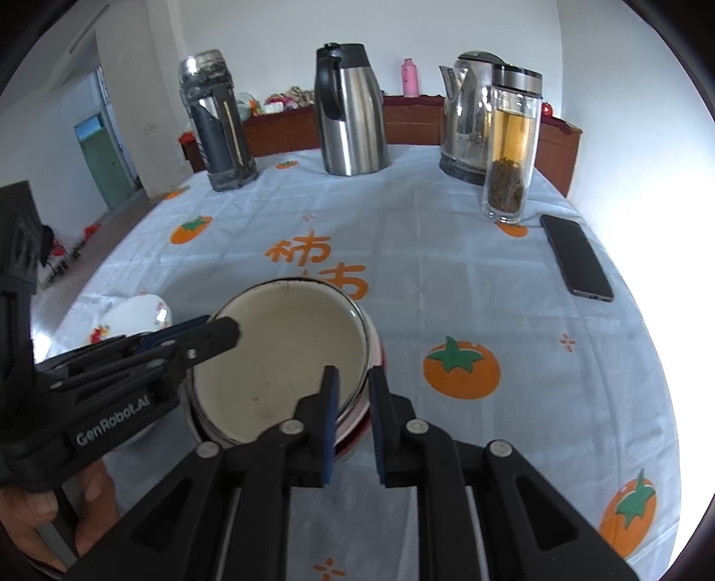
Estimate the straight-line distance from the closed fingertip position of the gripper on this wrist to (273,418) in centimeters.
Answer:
5.4

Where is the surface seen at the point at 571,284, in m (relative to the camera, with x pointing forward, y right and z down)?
(0.231, 0.247, -0.025)

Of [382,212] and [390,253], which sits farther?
[382,212]

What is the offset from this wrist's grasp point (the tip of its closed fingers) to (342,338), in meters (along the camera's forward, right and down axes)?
(0.027, -0.005, -0.018)

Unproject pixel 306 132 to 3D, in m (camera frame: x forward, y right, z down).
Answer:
(1.872, -0.344, -1.393)

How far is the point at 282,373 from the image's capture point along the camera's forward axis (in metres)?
0.160

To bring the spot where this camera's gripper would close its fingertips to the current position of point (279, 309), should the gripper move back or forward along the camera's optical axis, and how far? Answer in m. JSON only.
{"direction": "forward", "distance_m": 0.045}

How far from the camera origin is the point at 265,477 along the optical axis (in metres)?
0.055

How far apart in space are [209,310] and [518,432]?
0.316m

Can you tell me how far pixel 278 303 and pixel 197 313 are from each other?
0.537 ft

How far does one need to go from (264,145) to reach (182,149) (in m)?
0.978

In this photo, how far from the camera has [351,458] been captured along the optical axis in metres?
0.166

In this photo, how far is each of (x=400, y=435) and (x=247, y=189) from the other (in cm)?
55.8

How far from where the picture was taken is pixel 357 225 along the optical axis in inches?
13.65

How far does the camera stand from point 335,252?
1.026 feet

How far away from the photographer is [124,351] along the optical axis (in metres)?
0.120

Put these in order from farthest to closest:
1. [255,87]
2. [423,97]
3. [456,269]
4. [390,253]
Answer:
1. [255,87]
2. [423,97]
3. [390,253]
4. [456,269]

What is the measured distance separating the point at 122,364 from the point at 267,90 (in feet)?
9.452

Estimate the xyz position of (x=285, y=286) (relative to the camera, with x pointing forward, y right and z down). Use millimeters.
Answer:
(171, -41, -12)

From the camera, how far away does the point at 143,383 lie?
0.233 feet

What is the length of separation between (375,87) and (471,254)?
347 millimetres

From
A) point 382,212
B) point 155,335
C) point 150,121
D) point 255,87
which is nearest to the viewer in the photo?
point 155,335

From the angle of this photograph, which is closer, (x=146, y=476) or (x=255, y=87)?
(x=146, y=476)

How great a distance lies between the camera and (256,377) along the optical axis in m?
0.158

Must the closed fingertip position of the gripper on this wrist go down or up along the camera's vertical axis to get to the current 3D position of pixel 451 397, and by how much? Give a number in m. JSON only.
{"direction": "down", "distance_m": 0.031}

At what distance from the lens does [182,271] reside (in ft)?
1.107

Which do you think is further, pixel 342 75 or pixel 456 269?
pixel 342 75
